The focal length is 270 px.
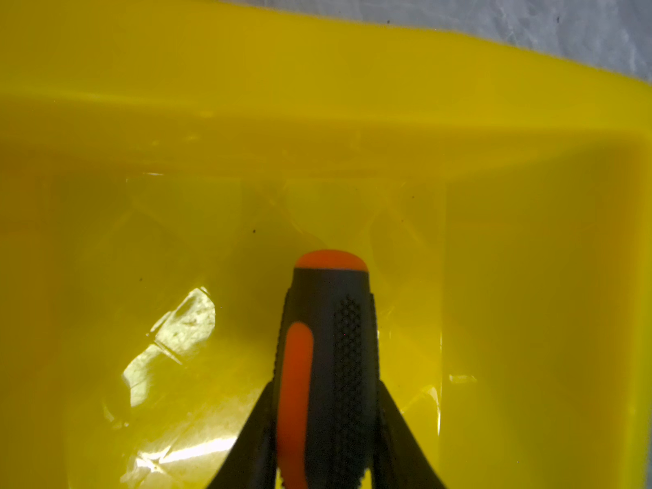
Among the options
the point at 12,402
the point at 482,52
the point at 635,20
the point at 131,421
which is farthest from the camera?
the point at 635,20

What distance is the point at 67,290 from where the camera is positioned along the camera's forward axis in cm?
10.0

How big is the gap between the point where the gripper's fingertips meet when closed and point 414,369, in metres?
0.056

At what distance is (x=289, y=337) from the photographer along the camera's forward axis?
0.071 meters

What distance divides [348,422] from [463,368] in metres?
0.074

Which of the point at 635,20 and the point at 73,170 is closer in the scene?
the point at 73,170

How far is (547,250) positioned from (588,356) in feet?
0.087

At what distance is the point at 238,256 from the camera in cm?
11.2

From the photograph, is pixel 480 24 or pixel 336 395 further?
pixel 480 24

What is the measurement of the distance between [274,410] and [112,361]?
0.077 metres

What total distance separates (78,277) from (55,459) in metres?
0.064

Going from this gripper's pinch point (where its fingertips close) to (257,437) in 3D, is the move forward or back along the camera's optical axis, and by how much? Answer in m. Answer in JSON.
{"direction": "back", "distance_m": 0.027}

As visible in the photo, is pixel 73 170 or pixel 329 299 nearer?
pixel 329 299

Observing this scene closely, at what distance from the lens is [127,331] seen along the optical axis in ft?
0.348

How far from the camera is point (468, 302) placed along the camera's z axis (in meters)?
0.112

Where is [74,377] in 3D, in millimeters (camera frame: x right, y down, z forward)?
(-94, 47, 104)

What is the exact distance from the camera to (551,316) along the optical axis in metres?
0.077

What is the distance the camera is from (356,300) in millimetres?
71

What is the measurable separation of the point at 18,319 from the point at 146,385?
0.045 metres

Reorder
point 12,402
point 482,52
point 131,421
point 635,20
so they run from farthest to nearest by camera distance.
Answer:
point 635,20 > point 131,421 > point 12,402 > point 482,52

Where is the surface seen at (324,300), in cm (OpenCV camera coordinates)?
(0.0, 1.3, 7.0)

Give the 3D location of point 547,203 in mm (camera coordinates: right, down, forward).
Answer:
(63, -11, 77)

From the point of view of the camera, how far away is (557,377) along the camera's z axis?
0.249 feet

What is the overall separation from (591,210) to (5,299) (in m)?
0.165

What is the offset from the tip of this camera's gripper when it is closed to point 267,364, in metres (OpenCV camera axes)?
(-0.026, -0.001, 0.023)

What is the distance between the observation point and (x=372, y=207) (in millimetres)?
121

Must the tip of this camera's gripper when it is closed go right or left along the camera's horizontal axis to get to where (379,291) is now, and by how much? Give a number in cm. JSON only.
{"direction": "right", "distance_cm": 2.4}
